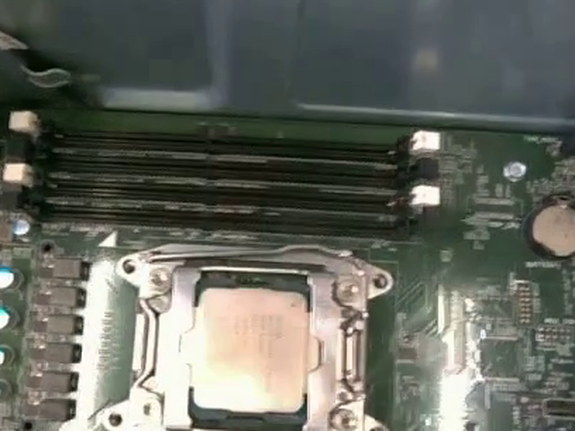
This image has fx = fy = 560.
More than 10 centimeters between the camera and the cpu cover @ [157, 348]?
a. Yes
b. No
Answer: a
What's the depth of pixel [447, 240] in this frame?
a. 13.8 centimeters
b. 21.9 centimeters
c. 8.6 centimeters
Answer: b
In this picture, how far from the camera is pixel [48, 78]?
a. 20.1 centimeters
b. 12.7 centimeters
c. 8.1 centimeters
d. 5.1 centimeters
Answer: a
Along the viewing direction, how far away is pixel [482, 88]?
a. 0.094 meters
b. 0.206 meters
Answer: b
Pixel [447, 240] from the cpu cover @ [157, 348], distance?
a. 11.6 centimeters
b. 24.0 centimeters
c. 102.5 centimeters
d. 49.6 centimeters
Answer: a
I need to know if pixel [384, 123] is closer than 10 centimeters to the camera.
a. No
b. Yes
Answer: a
